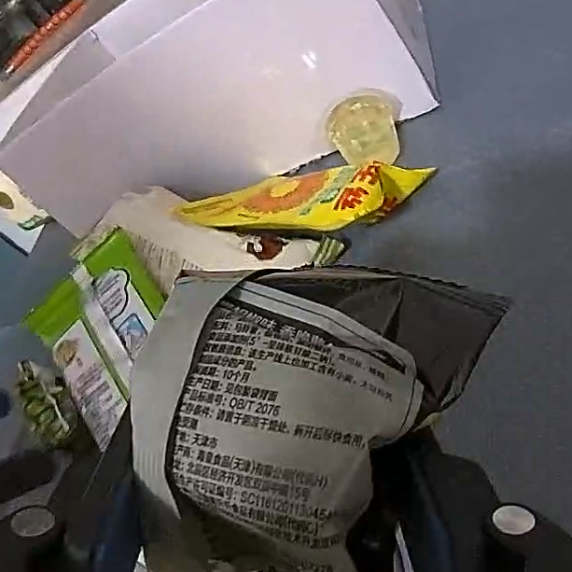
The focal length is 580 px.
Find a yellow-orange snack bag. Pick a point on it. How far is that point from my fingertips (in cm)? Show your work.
Where the fingertips would meet: pixel (273, 421), depth ≈ 12.9 cm
Yellow-orange snack bag: pixel (332, 198), depth ≈ 26.0 cm
Ahead = object depth - fingertip depth = 26.0 - 12.9 = 13.1 cm
Right of the fingertips ≈ 2.8 cm
Down from the fingertips ≈ -6.6 cm
Distance = √(ahead² + right² + down²) = √(13.1² + 2.8² + (-6.6)²) = 14.9 cm
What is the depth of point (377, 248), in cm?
26.9
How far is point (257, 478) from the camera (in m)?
0.086
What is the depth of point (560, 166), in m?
0.231
